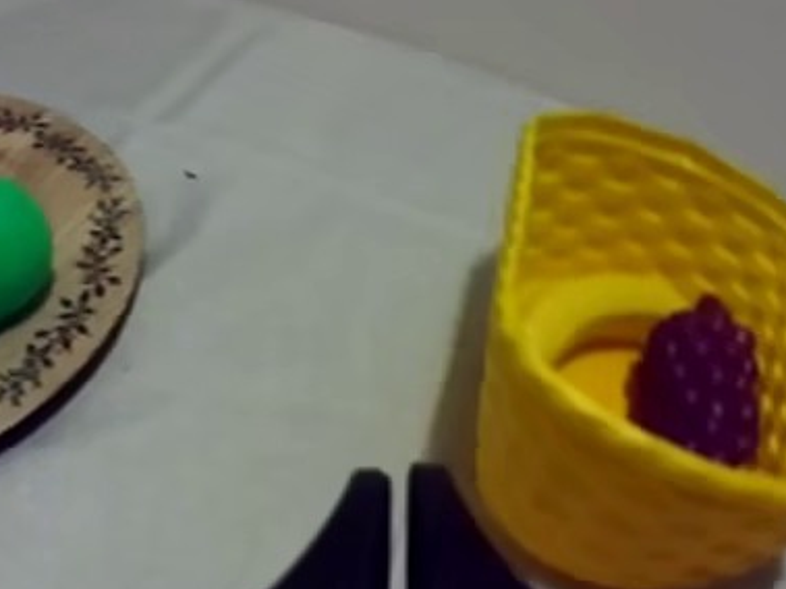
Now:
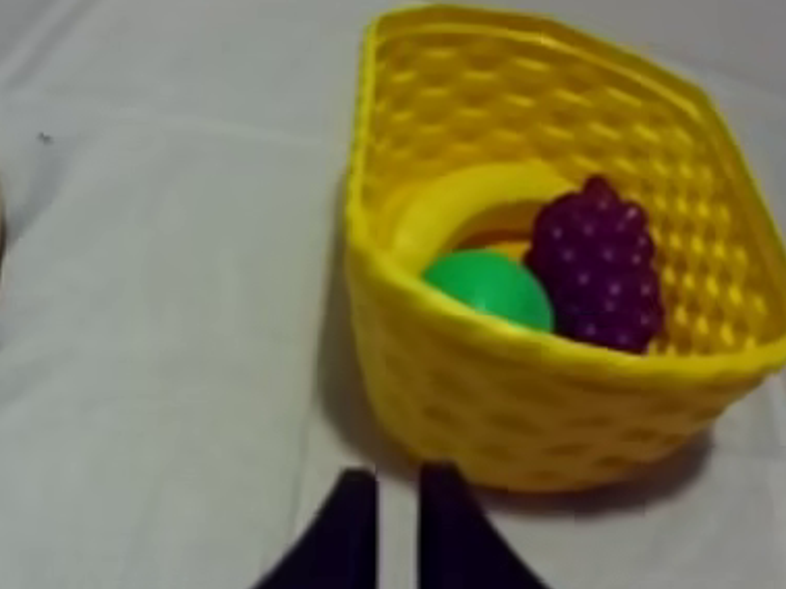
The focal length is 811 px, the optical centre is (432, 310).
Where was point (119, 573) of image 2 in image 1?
out of view
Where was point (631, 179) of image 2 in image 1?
[744, 305]
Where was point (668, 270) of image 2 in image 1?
[767, 397]
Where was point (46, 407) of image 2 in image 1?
[163, 434]
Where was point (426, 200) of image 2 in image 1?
[552, 298]
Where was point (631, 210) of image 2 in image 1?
[741, 335]
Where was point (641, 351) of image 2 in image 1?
[735, 471]
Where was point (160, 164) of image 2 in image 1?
[300, 222]
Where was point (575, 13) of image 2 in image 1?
[706, 134]
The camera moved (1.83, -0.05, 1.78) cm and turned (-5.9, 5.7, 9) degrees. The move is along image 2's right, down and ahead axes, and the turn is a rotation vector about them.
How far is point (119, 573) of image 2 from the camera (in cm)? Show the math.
Match in image 1: out of view, so can't triangulate
Depth by eye ≈ 26.0 cm
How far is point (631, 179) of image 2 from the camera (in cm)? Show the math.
Match in image 1: (744, 305)
Lens distortion: too large to triangulate
Depth by eye ≈ 42.0 cm
